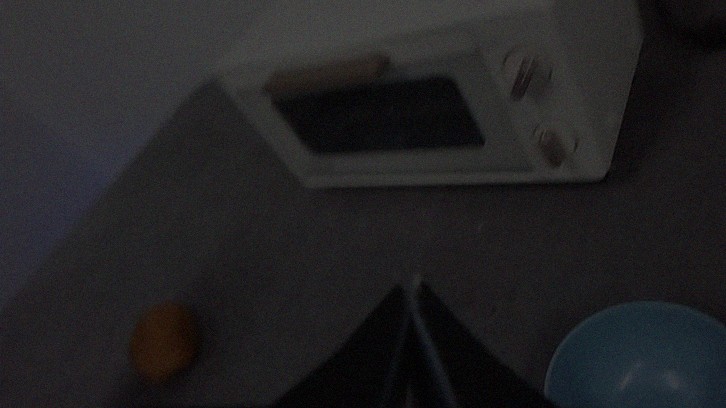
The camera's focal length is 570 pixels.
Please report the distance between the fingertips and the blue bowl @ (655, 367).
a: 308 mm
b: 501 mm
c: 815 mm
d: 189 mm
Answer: a
